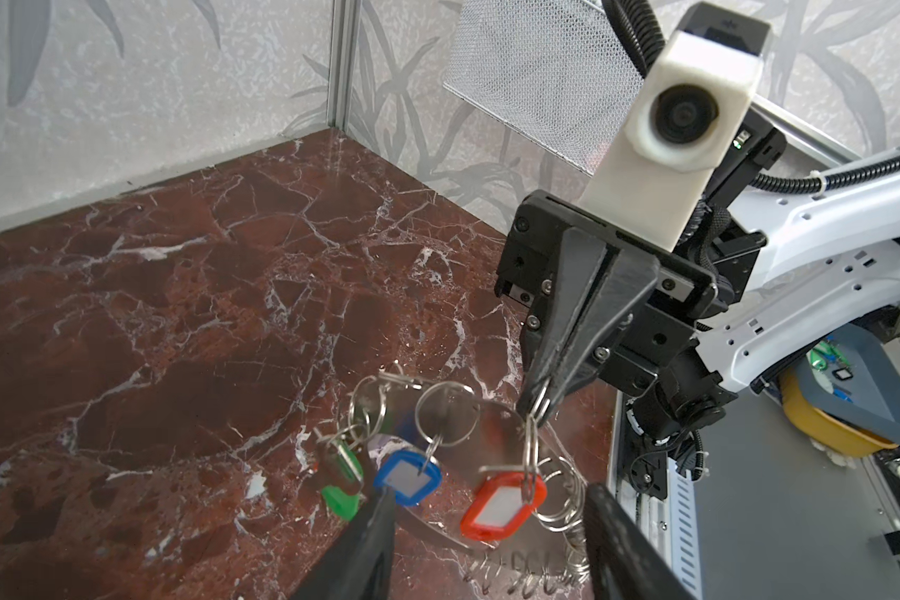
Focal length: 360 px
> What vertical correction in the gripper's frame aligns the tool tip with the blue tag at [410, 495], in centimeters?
2.9 centimeters down
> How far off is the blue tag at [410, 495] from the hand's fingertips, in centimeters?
4.8 centimeters
